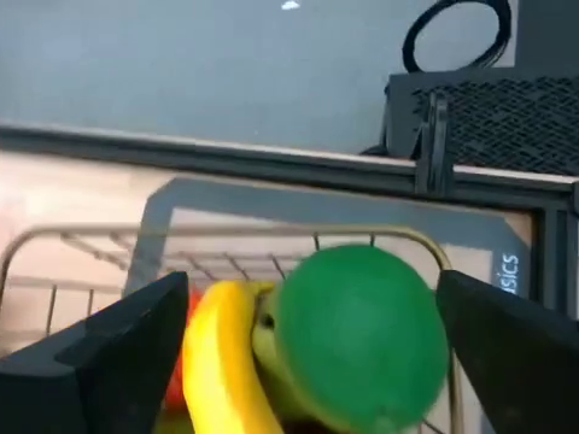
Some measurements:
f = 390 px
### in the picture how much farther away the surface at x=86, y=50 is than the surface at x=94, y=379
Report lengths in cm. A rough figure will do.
Something like 139 cm.

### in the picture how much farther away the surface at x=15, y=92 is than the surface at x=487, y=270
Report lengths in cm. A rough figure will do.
Something like 117 cm.

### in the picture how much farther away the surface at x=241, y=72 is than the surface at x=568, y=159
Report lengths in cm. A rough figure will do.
Something like 78 cm.

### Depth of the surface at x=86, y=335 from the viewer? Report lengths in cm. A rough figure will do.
7 cm, roughly.

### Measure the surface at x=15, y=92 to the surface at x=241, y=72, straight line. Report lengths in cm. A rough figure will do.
90 cm

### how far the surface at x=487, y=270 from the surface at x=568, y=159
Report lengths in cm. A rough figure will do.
The distance is about 39 cm.

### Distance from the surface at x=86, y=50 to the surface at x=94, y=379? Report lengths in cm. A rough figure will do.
Somewhere around 171 cm.

